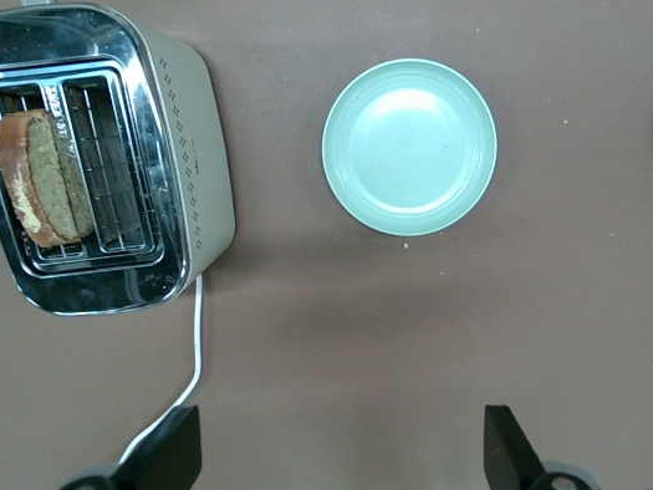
If the camera image were mistakenly flipped horizontally, would the toaster appear to the left or right of the gripper? -> Right
Suppose a fan blew on the toaster from the side that faces the centre of the picture. Which way would it get pushed, left or right? -> Left
